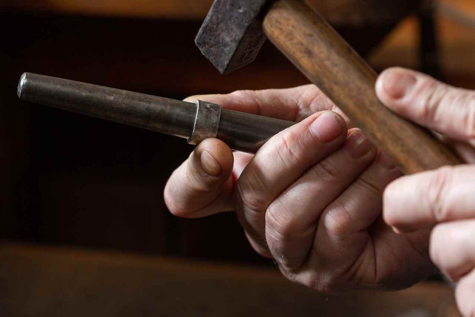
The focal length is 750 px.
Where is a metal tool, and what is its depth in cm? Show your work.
Pixel: (152, 112)
Edges: (19, 86), (289, 126)
Span in pixels = √((289 - 19)² + (126 - 86)²) = 273 px
Real span ≈ 11.3 cm
Distance = focal length · real span / span in pixels = 750 · 11.3 / 273 = 31.0 cm
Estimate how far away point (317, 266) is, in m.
0.37
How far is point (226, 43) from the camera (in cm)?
31.2
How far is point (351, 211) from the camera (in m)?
0.34
